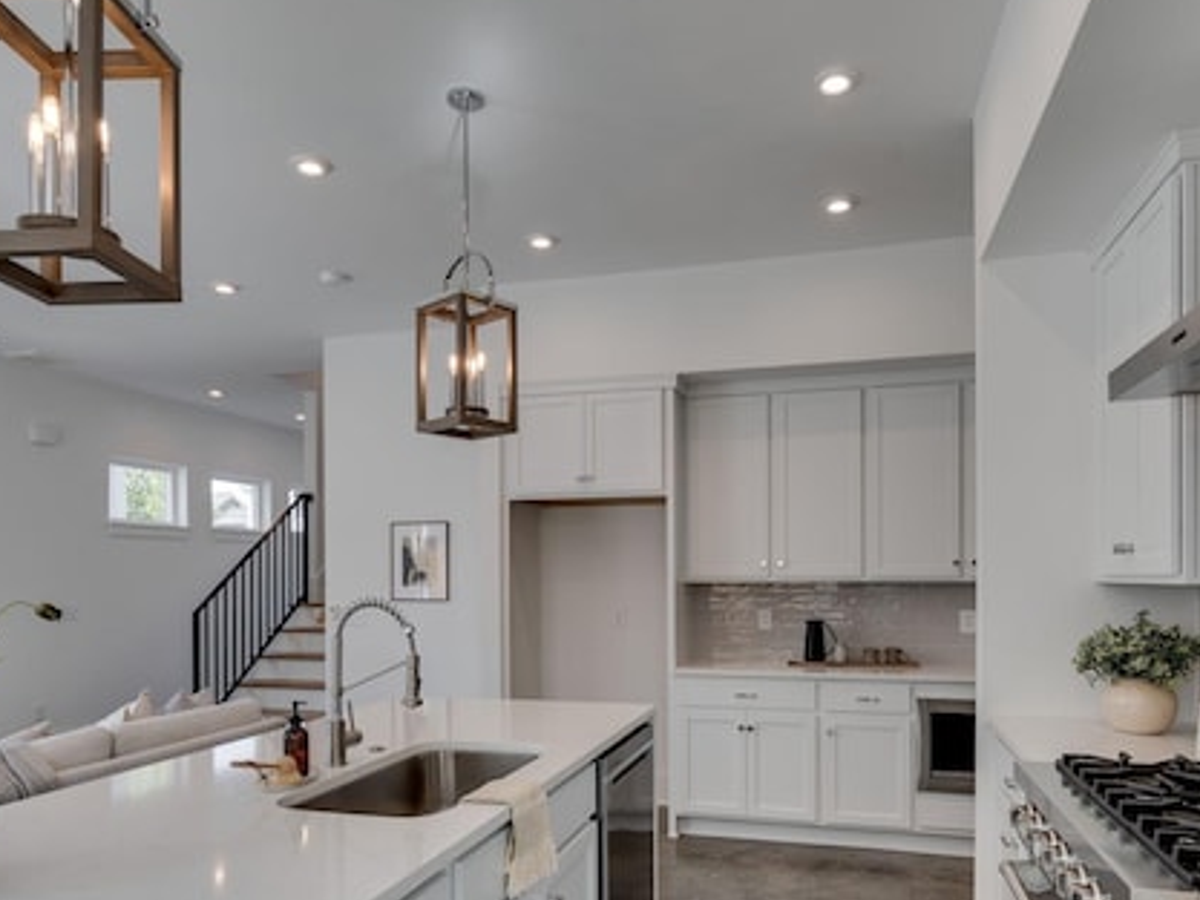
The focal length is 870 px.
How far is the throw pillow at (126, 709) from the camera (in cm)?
393.6
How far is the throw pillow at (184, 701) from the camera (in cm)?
399.1
